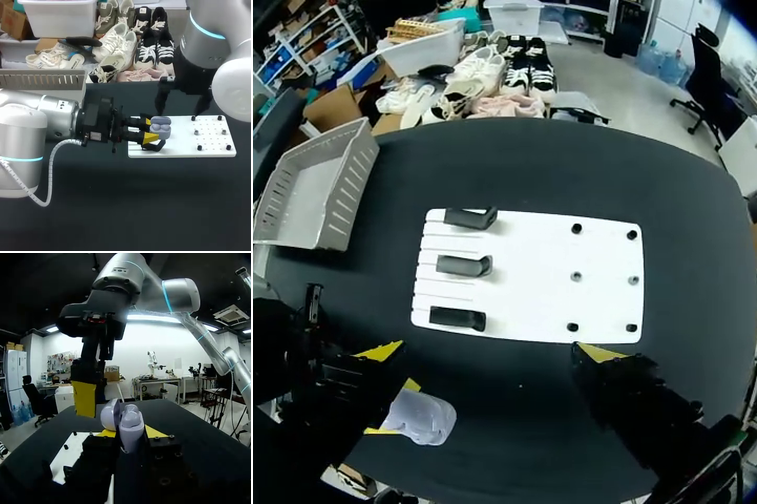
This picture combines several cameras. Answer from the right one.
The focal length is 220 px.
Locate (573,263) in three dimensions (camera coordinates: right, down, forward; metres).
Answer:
(0.085, 0.013, 0.263)

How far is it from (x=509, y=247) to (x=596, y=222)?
120mm

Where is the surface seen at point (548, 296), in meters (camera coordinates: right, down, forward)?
(0.052, 0.052, 0.255)

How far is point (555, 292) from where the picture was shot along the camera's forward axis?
256mm

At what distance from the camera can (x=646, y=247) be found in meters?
0.27

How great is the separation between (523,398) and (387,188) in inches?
14.81

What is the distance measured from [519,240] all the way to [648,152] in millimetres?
298

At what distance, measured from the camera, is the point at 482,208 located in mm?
298

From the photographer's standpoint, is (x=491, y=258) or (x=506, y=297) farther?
(x=506, y=297)

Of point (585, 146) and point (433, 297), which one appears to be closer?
point (433, 297)

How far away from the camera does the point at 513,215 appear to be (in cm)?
28.3

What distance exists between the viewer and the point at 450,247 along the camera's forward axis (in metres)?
0.28

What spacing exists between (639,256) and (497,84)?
785 mm

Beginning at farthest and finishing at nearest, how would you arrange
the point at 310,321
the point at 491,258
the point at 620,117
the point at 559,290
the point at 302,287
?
the point at 620,117, the point at 302,287, the point at 559,290, the point at 491,258, the point at 310,321

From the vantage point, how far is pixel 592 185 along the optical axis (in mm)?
297

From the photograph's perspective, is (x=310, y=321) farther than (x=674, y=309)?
No

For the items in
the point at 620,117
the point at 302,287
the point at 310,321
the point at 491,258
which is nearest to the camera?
the point at 310,321

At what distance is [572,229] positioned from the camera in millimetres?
265

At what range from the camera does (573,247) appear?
0.27 meters

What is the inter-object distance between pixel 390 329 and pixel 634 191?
1.347 ft

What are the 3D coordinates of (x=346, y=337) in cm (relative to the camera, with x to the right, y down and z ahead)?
(-24.7, 13.3, 26.4)

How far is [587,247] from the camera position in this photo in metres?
0.27

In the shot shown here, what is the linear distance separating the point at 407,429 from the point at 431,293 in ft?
0.62
